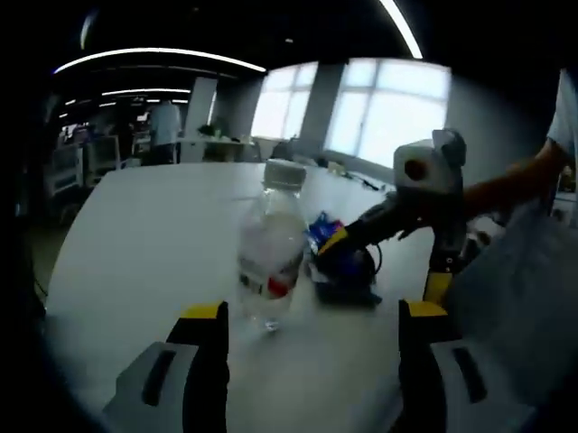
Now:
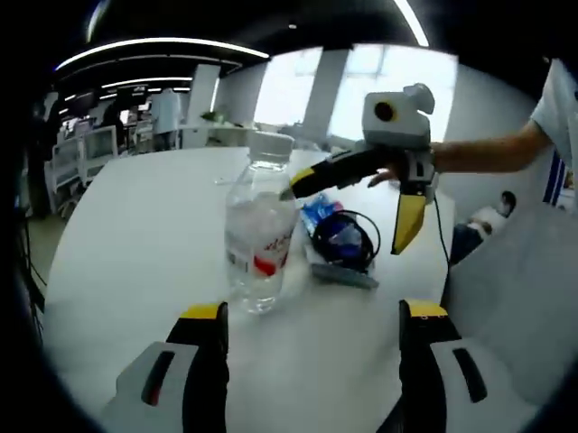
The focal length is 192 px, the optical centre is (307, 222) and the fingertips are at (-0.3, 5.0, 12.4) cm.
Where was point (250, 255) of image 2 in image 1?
[264, 278]
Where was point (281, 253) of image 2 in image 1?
[291, 274]
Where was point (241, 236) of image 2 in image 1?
[255, 259]
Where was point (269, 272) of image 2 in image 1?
[281, 294]
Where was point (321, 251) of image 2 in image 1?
[324, 269]
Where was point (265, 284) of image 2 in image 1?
[275, 304]
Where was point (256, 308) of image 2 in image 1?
[264, 326]
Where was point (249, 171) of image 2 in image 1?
[263, 197]
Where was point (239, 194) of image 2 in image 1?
[253, 218]
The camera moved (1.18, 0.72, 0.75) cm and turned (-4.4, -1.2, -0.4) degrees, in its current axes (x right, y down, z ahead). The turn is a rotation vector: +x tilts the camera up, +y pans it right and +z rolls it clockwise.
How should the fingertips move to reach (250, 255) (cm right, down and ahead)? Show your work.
Match in image 1: (264, 278)
Lens distortion: small
Without the rotation = (264, 278) rotated by (4.4, 1.2, 0.4) degrees = (269, 262)
Shift in x = 269 - 250 = 19 px
Pixels from centre = 269 - 307 = -38 px
Depth = (focal length · move right - pixels from centre · move ahead) / shift = (192 · 1.18 - (-38) · 0.75) / 19 = (226.56 - (-28.5)) / 19 = 255.06 / 19 = 13.4 cm
Right of the camera ≈ -4.2 cm
Down from the camera ≈ 2.4 cm
From the fingertips = (right, down, depth) - fingertips = (-4.2, 2.4, 13.4) - (-0.3, 5.0, 12.4) = (-3.9, -2.6, 1.0) cm
Between the fingers? no
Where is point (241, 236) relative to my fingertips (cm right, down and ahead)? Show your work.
Match in image 1: (255, 259)
Lens distortion: small
Without the rotation = (255, 259) rotated by (4.4, 1.2, 0.4) degrees = (260, 243)
Shift in x = 260 - 241 = 19 px
Pixels from centre = 260 - 307 = -47 px
Depth = (focal length · move right - pixels from centre · move ahead) / shift = (192 · 1.18 - (-47) · 0.75) / 19 = (226.56 - (-35.25)) / 19 = 261.81 / 19 = 13.8 cm
Right of the camera ≈ -5.0 cm
Down from the camera ≈ 1.1 cm
From the fingertips = (right, down, depth) - fingertips = (-5.0, 1.1, 13.8) - (-0.3, 5.0, 12.4) = (-4.7, -3.9, 1.4) cm
Between the fingers? no
